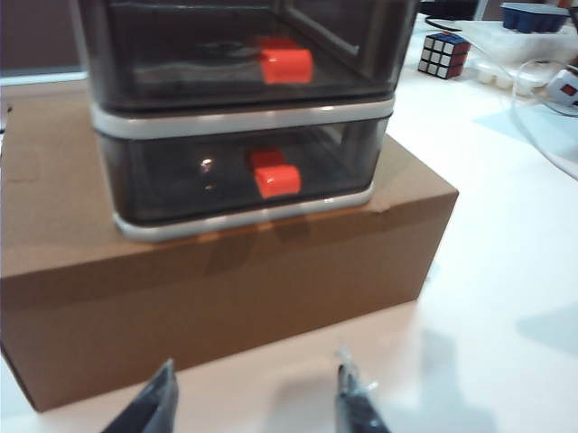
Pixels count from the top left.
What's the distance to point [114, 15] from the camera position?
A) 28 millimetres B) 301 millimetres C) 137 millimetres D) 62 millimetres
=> C
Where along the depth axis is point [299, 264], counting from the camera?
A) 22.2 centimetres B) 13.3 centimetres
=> A
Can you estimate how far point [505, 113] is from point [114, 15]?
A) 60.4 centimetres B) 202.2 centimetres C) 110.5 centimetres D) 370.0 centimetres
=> A
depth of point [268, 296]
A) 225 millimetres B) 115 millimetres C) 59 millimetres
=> A
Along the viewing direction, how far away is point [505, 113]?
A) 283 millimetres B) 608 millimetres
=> B
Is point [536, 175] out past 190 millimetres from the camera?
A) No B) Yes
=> B
